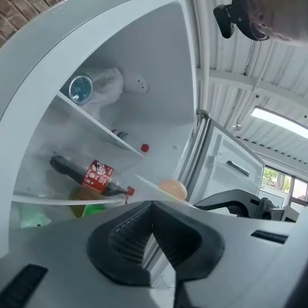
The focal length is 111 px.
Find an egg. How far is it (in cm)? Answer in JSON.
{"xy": [172, 189], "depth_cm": 18.8}
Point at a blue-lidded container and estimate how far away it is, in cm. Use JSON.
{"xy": [82, 89], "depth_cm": 19.7}
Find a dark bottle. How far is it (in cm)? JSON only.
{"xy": [89, 178], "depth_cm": 32.3}
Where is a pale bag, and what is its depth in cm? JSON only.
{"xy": [110, 84], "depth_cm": 30.6}
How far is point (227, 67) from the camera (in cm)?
129.1
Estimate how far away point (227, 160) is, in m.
0.378
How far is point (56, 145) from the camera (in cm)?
37.1
